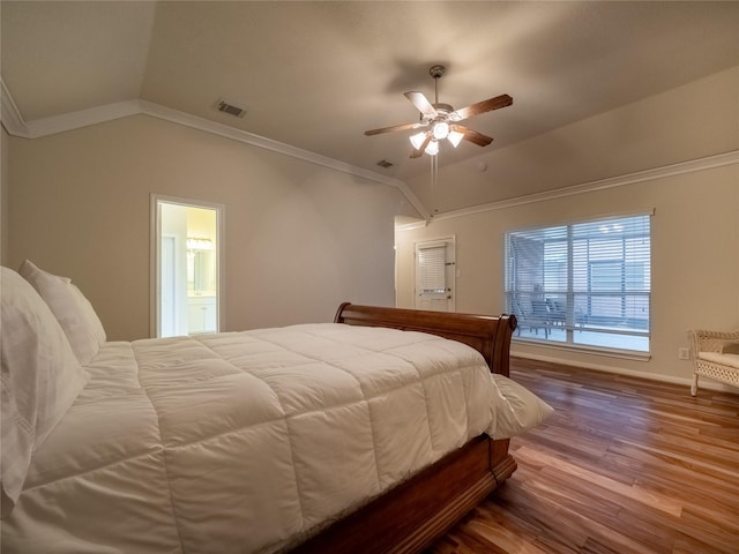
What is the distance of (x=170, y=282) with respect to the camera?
5191mm

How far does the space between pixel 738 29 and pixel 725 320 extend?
8.79 feet

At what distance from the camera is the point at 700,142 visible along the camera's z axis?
3199mm

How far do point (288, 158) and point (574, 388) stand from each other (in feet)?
14.2

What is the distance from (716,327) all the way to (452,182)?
3591 mm

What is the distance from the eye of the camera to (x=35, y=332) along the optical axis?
0.75 metres

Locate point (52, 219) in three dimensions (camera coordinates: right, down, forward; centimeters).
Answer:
(-273, -49, 270)

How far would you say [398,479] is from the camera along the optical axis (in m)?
1.15

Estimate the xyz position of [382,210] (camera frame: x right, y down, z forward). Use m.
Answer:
(0.22, -1.09, 5.18)

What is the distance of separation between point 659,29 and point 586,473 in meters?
3.00

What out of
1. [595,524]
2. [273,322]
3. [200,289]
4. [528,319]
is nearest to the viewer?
[595,524]

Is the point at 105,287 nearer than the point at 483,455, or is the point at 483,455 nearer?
the point at 483,455

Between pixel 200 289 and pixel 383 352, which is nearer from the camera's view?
pixel 383 352

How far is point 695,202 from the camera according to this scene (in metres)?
3.46

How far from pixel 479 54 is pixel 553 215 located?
2.94 metres

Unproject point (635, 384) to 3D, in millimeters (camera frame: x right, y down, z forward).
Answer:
(2991, 1213, 3529)

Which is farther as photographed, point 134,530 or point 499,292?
point 499,292

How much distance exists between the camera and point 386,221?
522cm

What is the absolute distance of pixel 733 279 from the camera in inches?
127

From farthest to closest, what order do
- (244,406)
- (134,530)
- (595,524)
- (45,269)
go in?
(45,269) > (595,524) > (244,406) > (134,530)

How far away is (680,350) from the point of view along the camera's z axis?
3.54 m

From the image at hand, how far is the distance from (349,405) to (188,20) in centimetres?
264

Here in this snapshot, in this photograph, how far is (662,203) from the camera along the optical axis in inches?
145
